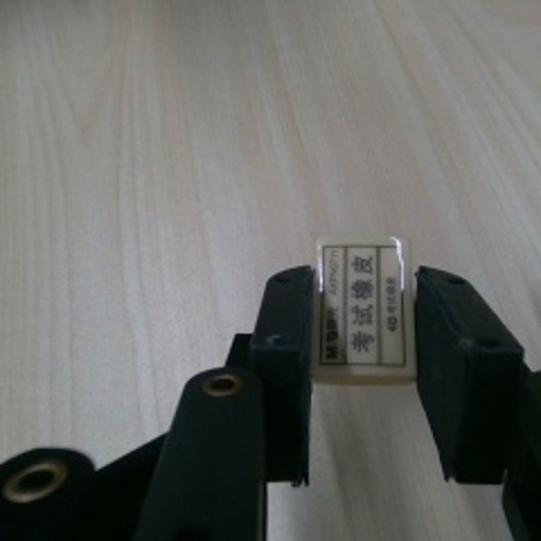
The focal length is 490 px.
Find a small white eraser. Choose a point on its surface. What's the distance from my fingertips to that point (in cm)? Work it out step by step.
Where the fingertips would meet: at (353, 299), depth ≈ 11.2 cm
Small white eraser: at (364, 343), depth ≈ 9.1 cm
Forward = object depth - fingertip depth = 9.1 - 11.2 = -2.1 cm
Right of the fingertips ≈ 0.0 cm
Down from the fingertips ≈ 0.7 cm
Straight-line distance = √(forward² + right² + down²) = √((-2.1)² + 0.0² + 0.7²) = 2.2 cm
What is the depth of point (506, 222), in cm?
15.8
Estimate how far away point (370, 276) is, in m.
0.096
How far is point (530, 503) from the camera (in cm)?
6.1
